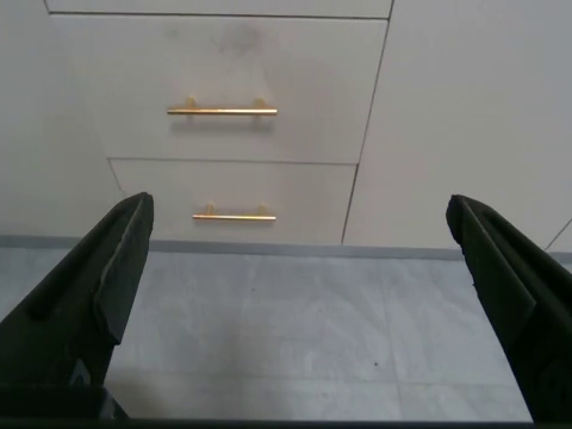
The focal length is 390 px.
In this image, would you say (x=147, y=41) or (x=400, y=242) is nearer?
(x=147, y=41)

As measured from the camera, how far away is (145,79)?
1.754 feet

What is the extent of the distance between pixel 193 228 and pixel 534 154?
2.054 ft

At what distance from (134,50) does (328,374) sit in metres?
0.600

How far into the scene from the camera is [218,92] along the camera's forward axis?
549 millimetres

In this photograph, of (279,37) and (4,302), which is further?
(4,302)

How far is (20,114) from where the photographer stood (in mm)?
586

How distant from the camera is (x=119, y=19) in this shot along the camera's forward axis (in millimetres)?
469

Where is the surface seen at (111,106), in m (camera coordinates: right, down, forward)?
(-0.259, -0.161, 0.572)

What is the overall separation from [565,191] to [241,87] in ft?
1.946

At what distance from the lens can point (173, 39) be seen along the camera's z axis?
1.605 ft

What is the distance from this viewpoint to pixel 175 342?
0.712 m

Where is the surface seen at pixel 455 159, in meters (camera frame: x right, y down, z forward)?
(0.277, -0.091, 0.642)

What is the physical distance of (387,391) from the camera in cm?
68.3

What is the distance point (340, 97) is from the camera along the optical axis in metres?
0.554

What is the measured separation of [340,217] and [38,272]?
0.626 m

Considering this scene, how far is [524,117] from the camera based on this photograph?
57.5 cm

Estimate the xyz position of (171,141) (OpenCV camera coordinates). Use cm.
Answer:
(-18.4, -11.8, 62.2)

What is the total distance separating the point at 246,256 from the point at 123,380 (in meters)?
0.327

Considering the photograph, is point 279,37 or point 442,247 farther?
point 442,247

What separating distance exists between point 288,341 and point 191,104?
1.481 ft
